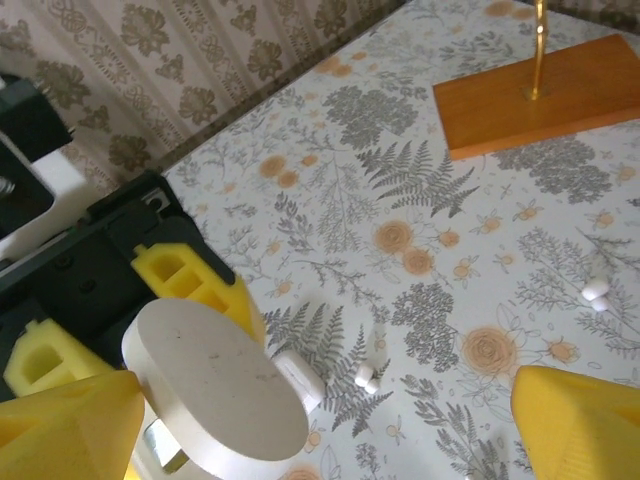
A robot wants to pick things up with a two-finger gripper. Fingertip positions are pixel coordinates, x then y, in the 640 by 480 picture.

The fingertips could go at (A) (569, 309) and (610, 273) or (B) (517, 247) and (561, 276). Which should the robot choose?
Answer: A

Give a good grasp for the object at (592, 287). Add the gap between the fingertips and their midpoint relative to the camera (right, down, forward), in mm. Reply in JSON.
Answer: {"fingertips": [[569, 284], [625, 309]], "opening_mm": 41, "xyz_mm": [225, 47, 318]}

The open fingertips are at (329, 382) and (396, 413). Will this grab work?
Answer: No

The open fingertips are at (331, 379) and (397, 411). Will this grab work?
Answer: No

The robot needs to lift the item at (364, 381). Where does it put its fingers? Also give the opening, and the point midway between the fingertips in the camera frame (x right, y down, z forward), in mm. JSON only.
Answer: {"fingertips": [[339, 372], [400, 391]], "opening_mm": 57, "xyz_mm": [40, 125, 342]}

